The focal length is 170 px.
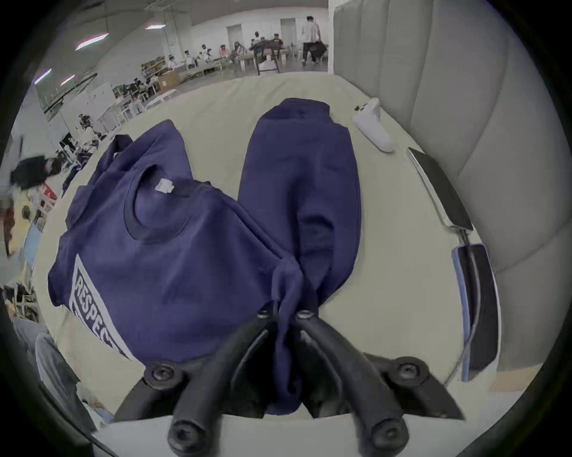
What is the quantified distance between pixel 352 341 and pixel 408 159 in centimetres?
25.9

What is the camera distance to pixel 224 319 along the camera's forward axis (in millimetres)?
110

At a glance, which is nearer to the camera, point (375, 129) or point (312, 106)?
point (375, 129)

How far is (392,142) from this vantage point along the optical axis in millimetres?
198

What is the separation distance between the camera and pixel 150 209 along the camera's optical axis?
0.160 metres

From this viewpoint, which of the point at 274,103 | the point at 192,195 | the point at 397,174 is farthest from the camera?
the point at 274,103

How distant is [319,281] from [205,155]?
0.797 ft

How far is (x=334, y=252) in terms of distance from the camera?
0.427 ft

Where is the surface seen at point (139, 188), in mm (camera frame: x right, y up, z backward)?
(-213, 60, -182)

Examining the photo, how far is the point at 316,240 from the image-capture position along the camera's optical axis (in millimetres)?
138

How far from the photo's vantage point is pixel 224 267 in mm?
126

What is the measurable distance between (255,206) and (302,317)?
0.104m

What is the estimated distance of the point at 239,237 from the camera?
13.7 centimetres

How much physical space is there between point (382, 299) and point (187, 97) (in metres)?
0.886

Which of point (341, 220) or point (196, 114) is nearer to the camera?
point (341, 220)

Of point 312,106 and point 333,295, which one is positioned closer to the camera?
point 333,295

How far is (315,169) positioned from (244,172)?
0.256 ft

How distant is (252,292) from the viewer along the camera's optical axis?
4.68 inches

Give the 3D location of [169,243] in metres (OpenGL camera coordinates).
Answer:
(-0.112, -0.014, -0.138)

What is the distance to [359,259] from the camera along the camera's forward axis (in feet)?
0.447

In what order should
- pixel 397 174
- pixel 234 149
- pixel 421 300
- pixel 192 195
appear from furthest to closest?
pixel 234 149 > pixel 397 174 > pixel 192 195 > pixel 421 300

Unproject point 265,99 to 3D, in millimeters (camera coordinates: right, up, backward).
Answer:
(-51, 324, -340)

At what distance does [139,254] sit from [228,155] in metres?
0.175
